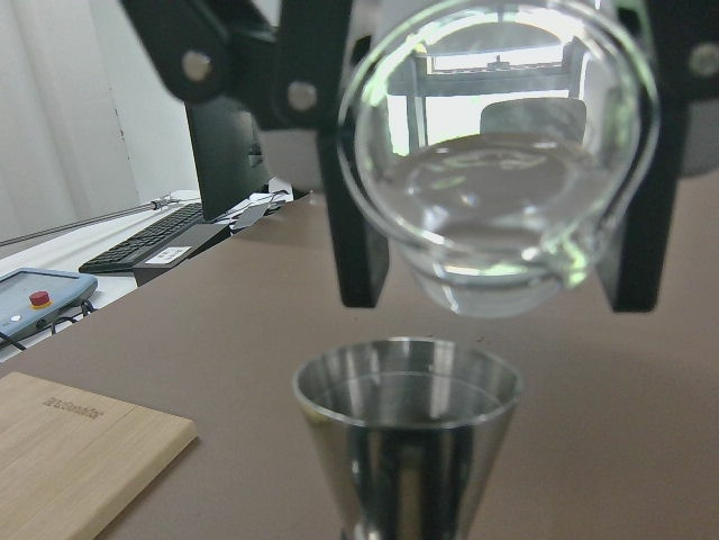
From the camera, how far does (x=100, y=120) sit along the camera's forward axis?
2187 mm

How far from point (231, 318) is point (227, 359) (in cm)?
9.4

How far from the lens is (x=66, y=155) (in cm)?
231.3

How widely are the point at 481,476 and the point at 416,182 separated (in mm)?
112

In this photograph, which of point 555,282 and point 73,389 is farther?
point 73,389

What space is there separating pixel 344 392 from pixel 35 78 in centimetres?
257.4

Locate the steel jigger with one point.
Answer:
(407, 423)

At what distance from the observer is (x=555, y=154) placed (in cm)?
9.8

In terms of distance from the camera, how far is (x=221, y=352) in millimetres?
567

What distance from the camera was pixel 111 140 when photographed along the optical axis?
7.251 ft

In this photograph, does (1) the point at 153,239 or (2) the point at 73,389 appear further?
(1) the point at 153,239

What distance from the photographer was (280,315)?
0.63 m

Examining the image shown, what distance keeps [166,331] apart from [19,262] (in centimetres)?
76.7

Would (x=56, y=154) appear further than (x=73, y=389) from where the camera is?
Yes

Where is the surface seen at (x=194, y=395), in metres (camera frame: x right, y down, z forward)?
(-0.158, 0.117, 0.500)

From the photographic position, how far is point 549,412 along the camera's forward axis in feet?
1.42

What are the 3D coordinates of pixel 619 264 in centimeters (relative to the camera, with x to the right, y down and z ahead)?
(5.1, -0.2, 10.2)

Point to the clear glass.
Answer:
[495,158]

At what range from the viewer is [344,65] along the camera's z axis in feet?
0.31
